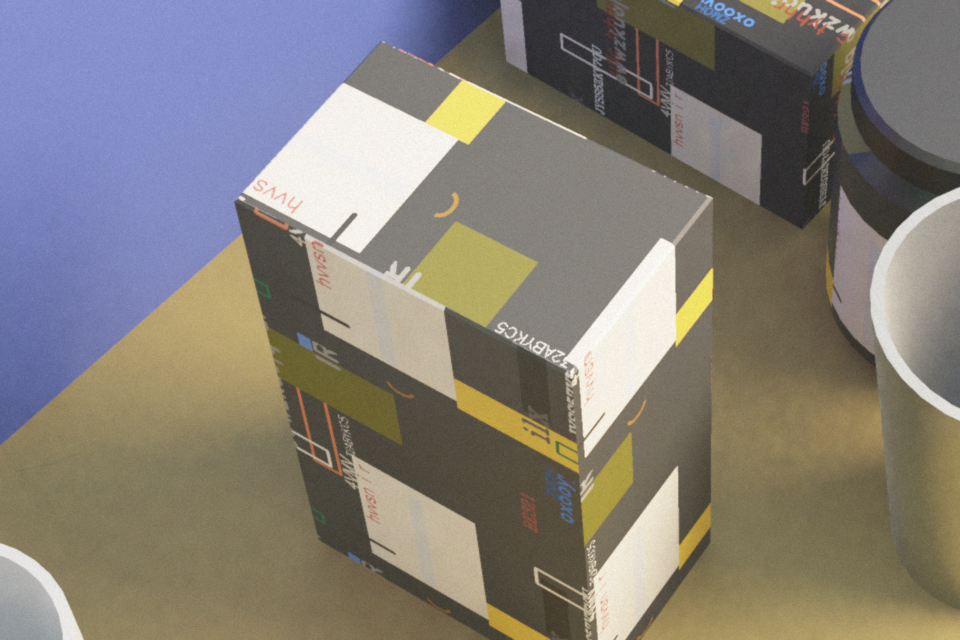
What distance separates pixel 637,339 from the camera?
55.5 cm

From the camera's point of view, is the box at 490,353 or pixel 784,34 farther away?
Pixel 784,34

does pixel 334,336 sit further than 78 cm away from the lens
(Y/N)
N

